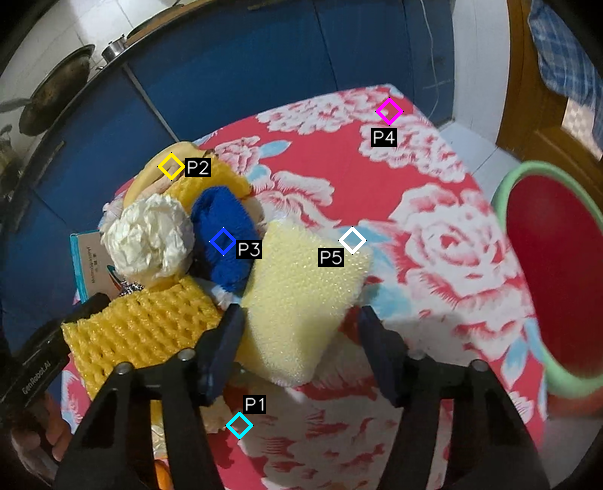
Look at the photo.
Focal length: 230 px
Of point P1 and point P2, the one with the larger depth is point P2.
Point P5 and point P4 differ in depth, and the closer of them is point P5.
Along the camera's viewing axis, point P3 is 121mm out.
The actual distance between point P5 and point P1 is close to 143mm.
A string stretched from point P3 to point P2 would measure 236mm.
